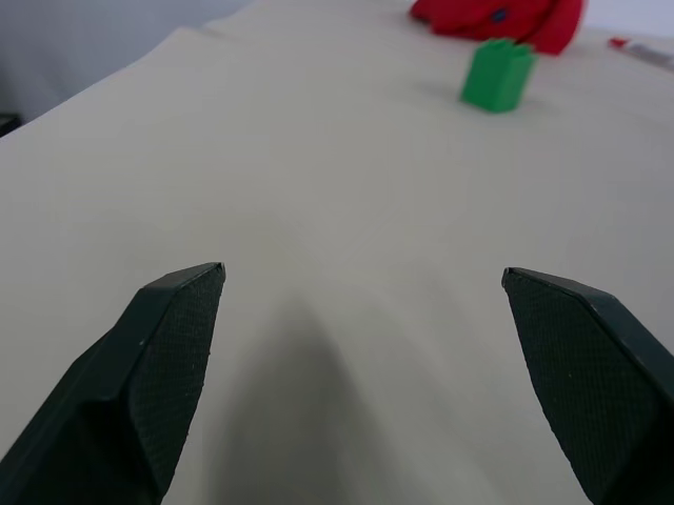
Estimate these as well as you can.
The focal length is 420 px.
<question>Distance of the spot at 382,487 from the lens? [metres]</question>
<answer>It's roughly 0.096 m from the lens.</answer>
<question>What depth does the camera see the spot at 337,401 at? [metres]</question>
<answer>That's 0.111 m.</answer>
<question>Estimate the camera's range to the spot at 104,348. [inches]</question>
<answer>I'd estimate 2.5 in.</answer>
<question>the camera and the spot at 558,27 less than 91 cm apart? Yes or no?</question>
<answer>Yes</answer>
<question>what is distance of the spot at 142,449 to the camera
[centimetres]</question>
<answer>Maybe 6.1 cm.</answer>
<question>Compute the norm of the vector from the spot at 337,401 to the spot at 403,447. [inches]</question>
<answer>My estimate is 0.8 in.</answer>
